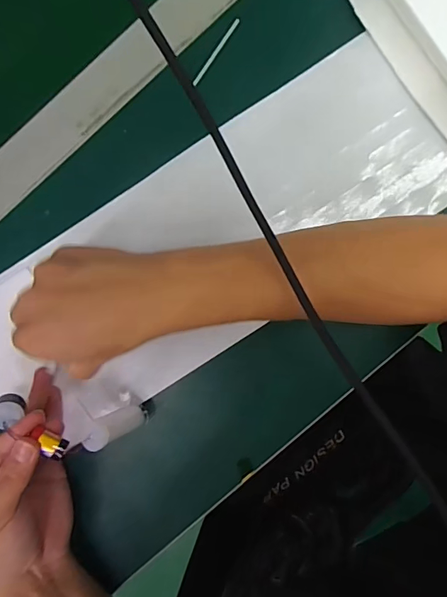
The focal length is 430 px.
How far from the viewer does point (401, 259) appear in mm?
258

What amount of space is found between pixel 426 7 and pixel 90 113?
0.260 m

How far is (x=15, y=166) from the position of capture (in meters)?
0.370

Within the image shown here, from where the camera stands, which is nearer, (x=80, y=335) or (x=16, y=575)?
(x=80, y=335)

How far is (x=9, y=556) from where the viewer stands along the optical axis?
0.996 ft

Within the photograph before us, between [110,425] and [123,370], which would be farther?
[123,370]

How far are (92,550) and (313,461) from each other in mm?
205

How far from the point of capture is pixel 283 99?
330mm

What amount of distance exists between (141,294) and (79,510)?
0.223 m

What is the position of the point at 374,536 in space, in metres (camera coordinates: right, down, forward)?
(0.083, 0.131, 0.231)

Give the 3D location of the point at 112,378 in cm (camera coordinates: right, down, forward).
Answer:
(-9.1, 6.6, 35.6)

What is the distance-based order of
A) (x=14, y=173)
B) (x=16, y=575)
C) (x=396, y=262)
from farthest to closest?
(x=14, y=173) → (x=16, y=575) → (x=396, y=262)

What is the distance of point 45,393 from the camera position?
351 mm

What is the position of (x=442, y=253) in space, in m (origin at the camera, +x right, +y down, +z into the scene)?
(0.134, -0.027, 0.254)

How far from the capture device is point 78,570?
1.139ft

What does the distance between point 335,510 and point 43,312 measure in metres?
0.225

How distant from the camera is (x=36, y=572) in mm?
319

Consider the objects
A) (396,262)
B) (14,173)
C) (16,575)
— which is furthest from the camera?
(14,173)

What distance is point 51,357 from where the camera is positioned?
271 mm

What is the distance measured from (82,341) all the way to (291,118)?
0.225 metres

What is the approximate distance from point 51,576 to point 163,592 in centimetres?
10.1

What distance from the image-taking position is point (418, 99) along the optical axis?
1.071 feet

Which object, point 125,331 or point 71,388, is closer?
point 125,331
